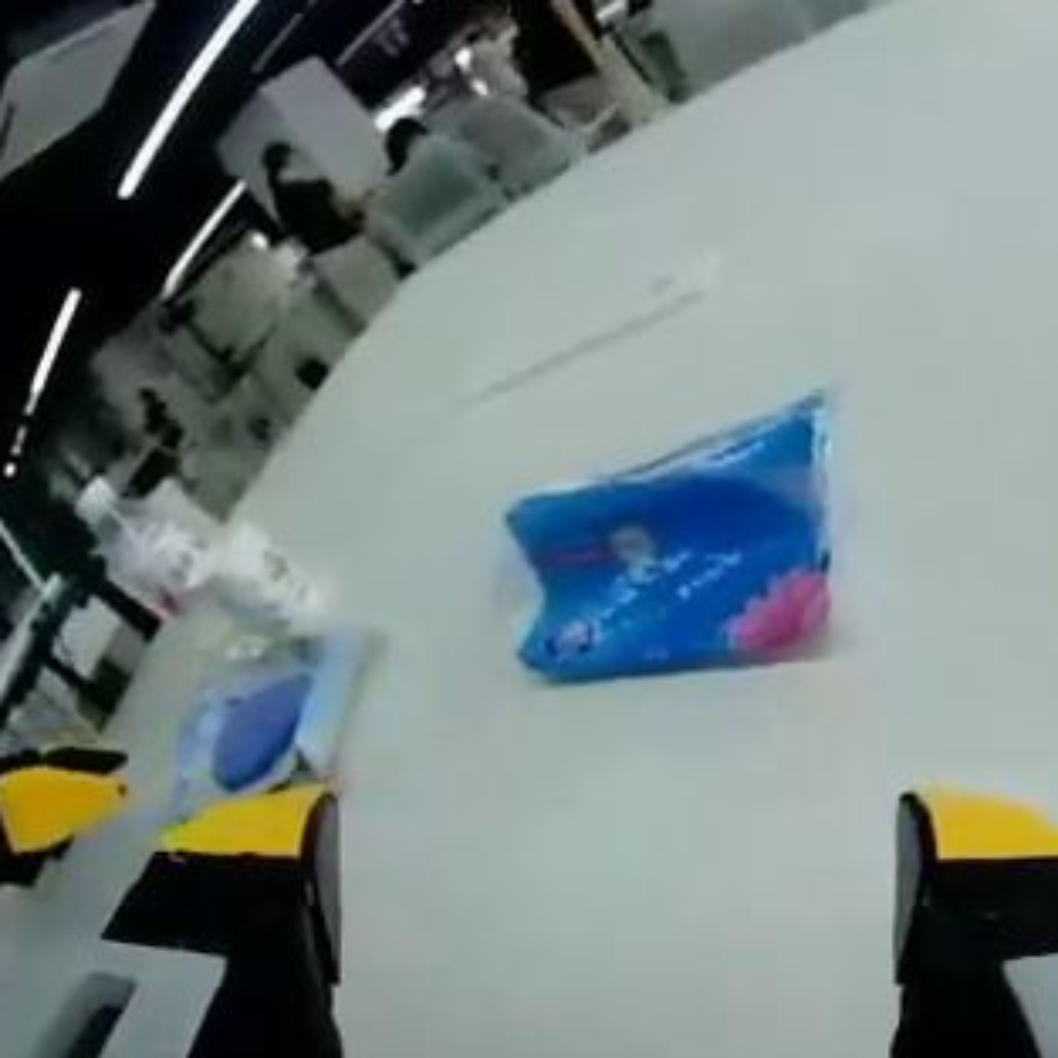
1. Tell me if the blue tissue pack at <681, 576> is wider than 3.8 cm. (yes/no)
Yes
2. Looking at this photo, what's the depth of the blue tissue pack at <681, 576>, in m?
Close to 0.256 m.
